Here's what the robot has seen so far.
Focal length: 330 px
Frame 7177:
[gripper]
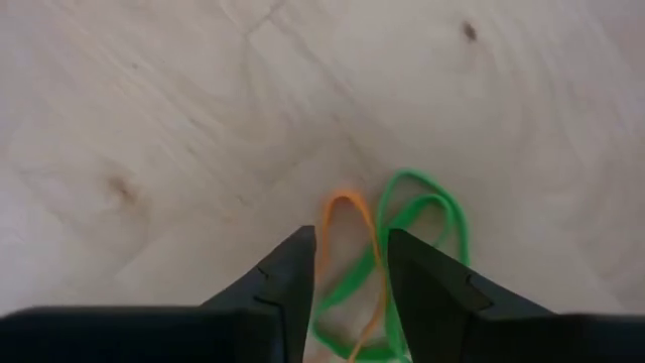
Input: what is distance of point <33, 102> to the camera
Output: 112 mm
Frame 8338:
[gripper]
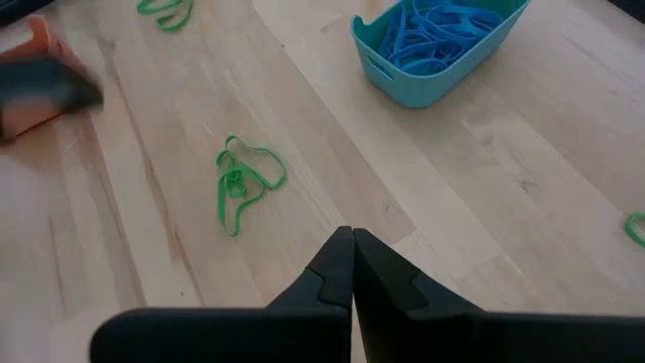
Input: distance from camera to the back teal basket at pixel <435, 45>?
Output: 307 mm
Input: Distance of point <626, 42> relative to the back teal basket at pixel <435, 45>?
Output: 184 mm
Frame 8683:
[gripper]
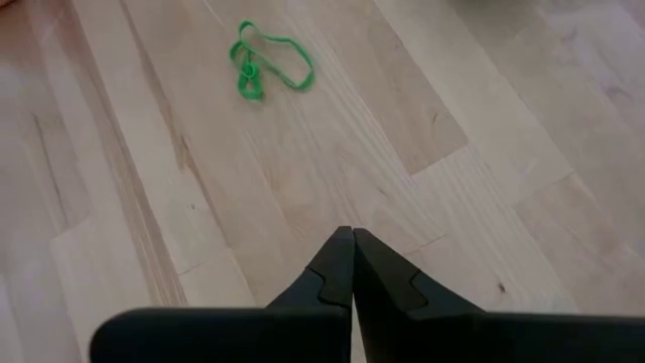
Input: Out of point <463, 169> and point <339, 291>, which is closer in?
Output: point <339, 291>
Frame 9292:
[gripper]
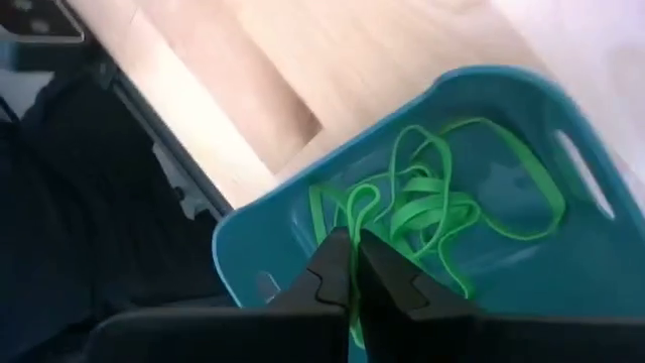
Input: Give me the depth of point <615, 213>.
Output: 96 mm
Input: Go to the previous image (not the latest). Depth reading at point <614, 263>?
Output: 201 mm
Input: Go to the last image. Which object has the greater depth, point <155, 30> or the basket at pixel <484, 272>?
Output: point <155, 30>
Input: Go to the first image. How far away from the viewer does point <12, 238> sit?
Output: 118 mm
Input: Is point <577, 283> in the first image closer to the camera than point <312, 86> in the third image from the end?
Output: yes
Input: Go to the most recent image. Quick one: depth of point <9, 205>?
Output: 527 mm
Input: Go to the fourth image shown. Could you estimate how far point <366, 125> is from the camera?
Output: 170 mm
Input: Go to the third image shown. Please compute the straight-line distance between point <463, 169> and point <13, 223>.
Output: 367 mm
